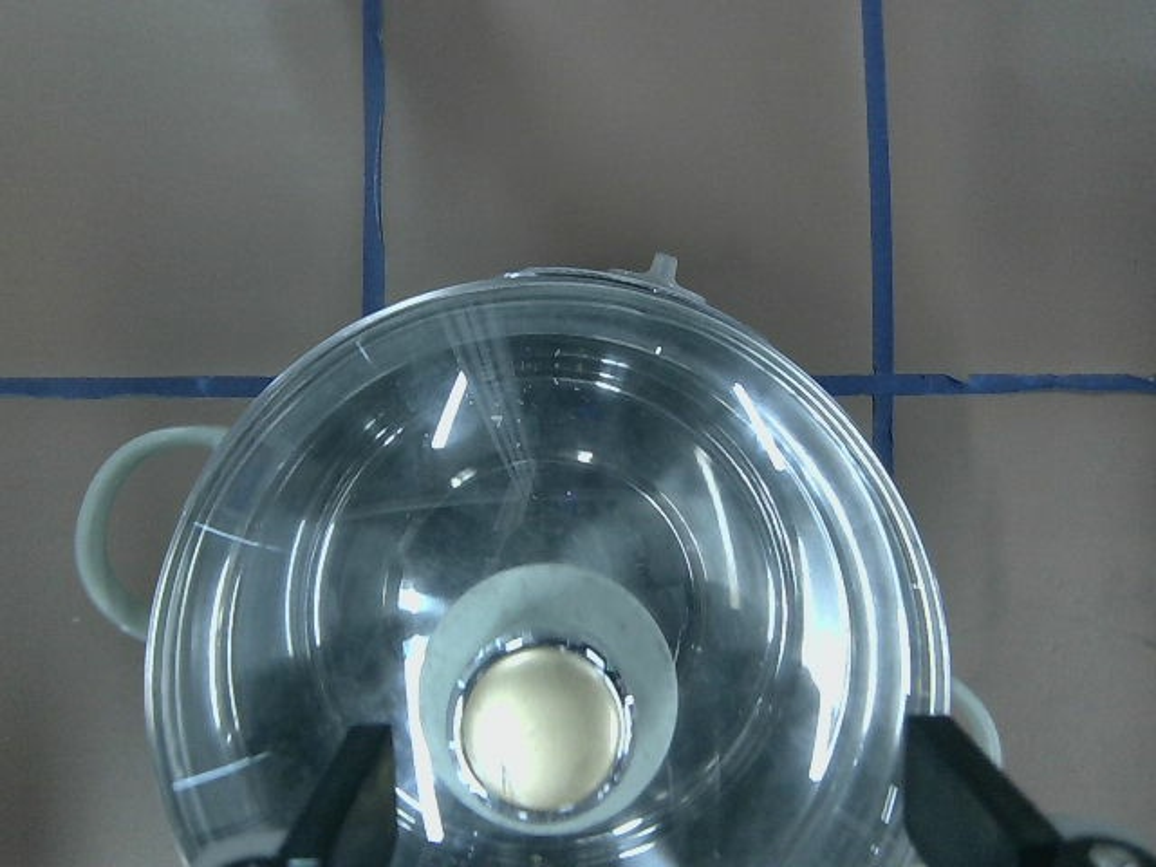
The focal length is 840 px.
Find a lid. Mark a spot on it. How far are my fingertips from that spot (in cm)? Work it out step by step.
Where the fingertips would meet: pixel (643, 736), depth ≈ 16.0 cm
Lid: pixel (544, 524), depth ≈ 35.2 cm
Ahead = object depth - fingertip depth = 35.2 - 16.0 = 19.2 cm
Right of the fingertips ≈ -2.7 cm
Down from the fingertips ≈ -1.9 cm
Straight-line distance = √(ahead² + right² + down²) = √(19.2² + (-2.7)² + (-1.9)²) = 19.5 cm
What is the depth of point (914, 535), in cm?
25.9
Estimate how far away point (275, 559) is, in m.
0.290
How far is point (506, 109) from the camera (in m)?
0.400
